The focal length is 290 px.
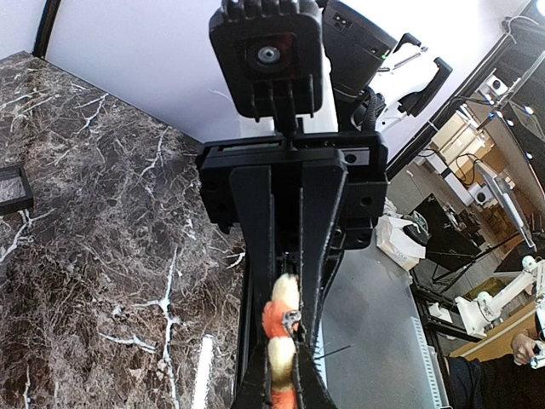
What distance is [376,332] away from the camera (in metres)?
0.552

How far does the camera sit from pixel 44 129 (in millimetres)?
406

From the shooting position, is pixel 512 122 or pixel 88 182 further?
pixel 512 122

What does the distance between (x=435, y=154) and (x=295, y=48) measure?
738 mm

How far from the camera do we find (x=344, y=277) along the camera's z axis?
2.043ft

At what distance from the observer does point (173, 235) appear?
1.453 ft

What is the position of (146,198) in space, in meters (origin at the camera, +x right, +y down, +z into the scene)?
(-0.205, -0.006, 0.458)

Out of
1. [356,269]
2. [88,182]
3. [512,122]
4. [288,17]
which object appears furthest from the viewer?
[512,122]

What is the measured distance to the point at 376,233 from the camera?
2.767ft

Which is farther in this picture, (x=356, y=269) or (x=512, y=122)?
(x=512, y=122)

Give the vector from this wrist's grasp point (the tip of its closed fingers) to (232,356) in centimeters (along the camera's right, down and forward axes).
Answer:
(-5.2, 15.3, 26.2)

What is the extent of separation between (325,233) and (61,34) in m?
0.833

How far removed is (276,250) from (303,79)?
0.072 metres

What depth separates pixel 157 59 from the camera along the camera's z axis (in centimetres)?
59.4

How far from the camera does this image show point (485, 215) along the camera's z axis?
406.3 cm

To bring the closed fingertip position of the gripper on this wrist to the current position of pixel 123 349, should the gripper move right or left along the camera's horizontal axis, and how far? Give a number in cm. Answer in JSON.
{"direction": "left", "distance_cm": 17.1}

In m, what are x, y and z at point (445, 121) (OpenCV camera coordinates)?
(0.460, -0.211, 0.646)

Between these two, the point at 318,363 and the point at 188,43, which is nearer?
the point at 318,363

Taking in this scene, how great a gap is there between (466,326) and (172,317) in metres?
0.921

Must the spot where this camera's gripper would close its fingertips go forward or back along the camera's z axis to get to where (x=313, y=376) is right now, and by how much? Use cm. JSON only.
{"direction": "back", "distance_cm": 2.2}

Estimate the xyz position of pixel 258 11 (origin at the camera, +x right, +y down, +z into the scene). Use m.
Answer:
(-0.003, -0.062, 0.082)

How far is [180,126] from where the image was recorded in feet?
2.293

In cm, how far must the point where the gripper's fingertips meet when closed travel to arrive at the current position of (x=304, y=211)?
5.9

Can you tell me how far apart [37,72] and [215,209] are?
0.657 meters

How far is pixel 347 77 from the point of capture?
18.2 cm

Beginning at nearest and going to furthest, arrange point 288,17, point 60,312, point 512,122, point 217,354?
point 288,17, point 60,312, point 217,354, point 512,122

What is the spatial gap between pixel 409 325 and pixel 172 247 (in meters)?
0.594
